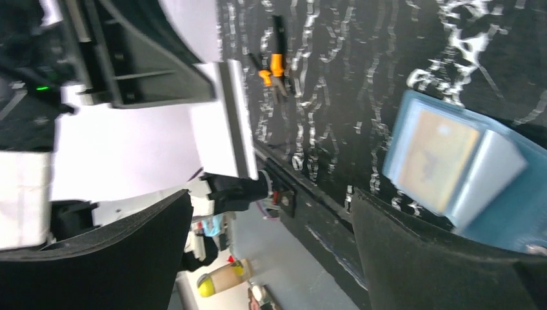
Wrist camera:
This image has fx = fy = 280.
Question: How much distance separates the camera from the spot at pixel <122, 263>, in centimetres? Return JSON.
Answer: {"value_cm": 8.0}

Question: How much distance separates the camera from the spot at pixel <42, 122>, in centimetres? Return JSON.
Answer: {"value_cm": 26.9}

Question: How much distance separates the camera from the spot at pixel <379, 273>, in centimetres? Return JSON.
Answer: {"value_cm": 10.8}

